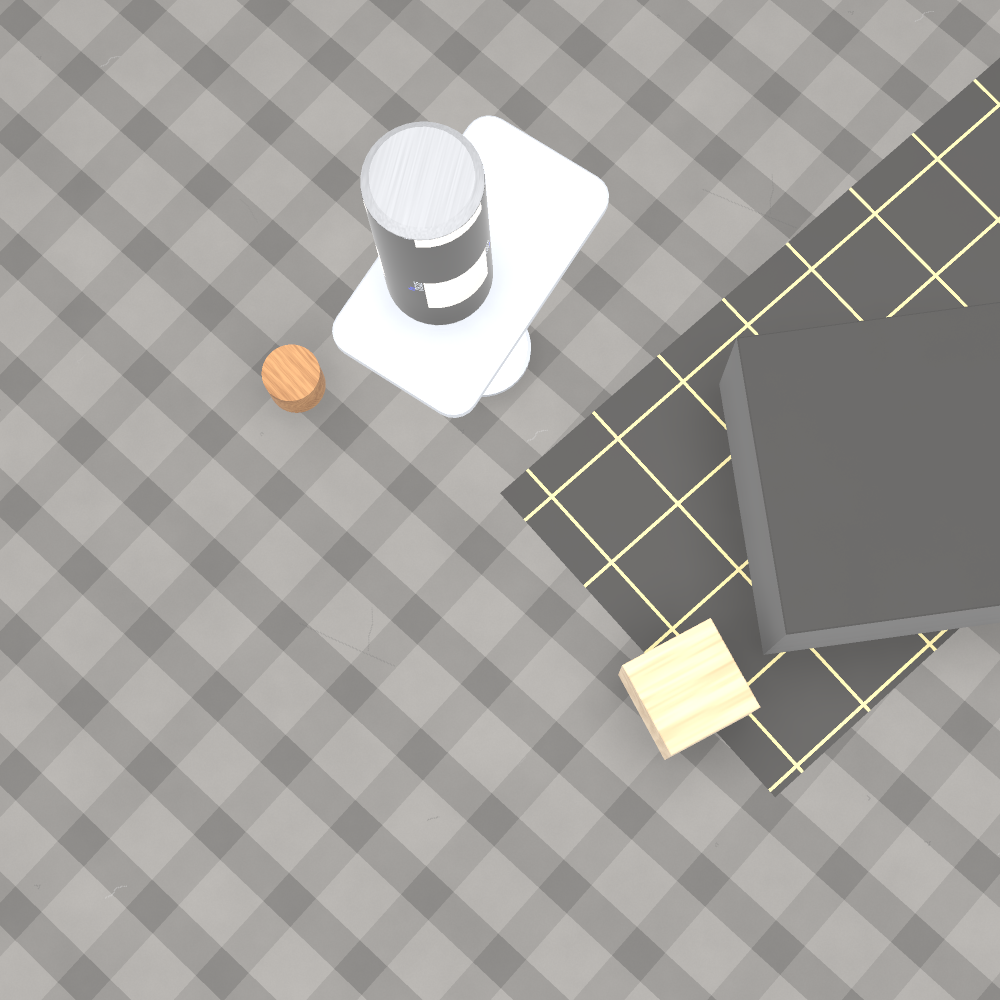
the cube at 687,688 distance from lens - 95.3 cm
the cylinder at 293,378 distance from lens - 101.8 cm
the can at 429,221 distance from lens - 75.4 cm
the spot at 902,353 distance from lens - 94.0 cm
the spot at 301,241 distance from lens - 106.3 cm
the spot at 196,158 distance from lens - 107.5 cm
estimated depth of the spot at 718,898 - 98.5 cm
